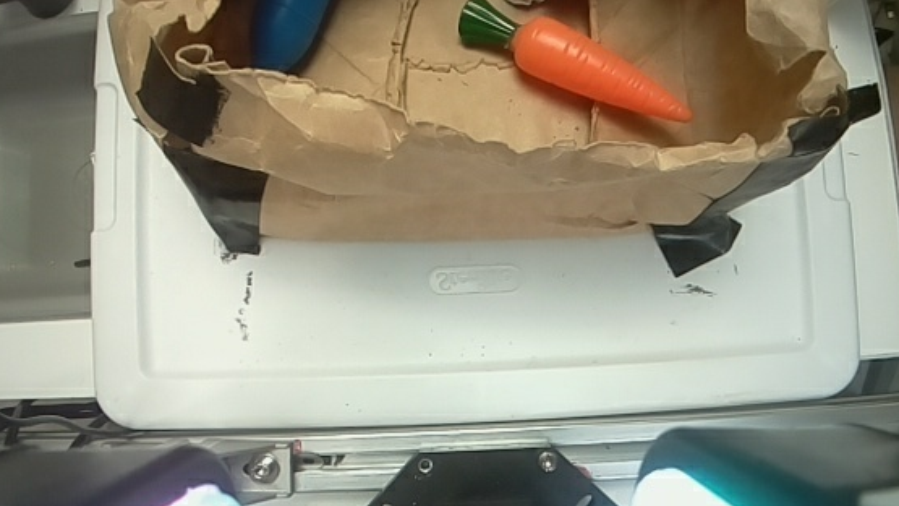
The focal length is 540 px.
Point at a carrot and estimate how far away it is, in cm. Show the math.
Pixel: (553, 52)
Edges: (463, 13), (689, 110)
Size in pixels = √((689 - 463)² + (110 - 13)²) = 246 px
Physical size ≈ 12.5 cm
Depth = focal length · physical size / size in pixels = 540 · 12.5 / 246 = 27.4 cm
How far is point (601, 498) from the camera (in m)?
0.260
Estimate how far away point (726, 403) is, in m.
0.273
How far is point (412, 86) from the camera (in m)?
0.287
